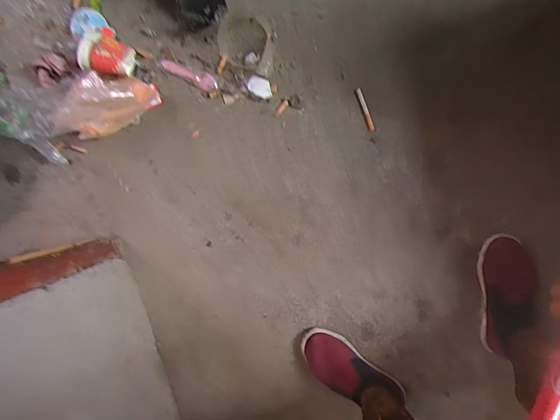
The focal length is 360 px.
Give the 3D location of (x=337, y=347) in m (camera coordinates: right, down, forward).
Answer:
(0.110, 0.267, 0.698)

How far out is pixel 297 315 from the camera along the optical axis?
732 mm

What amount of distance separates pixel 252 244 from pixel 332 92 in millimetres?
335

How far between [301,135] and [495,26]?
40.9 cm

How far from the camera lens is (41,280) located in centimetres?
49.5

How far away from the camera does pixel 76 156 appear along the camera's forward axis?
2.297 ft

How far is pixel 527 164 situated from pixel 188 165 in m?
0.65

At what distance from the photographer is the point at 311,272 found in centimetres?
71.9

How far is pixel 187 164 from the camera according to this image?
70.3 centimetres

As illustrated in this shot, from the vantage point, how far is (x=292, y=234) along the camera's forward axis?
28.21 inches

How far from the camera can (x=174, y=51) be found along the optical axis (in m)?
0.70

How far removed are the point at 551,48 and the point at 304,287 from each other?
2.088ft

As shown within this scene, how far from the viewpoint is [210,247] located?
2.349 feet

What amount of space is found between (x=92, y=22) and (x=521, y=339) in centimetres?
97.5

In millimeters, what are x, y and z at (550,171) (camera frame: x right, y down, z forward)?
(511, -73, 685)

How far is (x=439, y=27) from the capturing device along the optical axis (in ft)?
2.20

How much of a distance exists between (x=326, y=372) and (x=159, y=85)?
2.116 ft

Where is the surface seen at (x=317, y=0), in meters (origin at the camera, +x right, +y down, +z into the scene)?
(0.070, -0.397, 0.685)
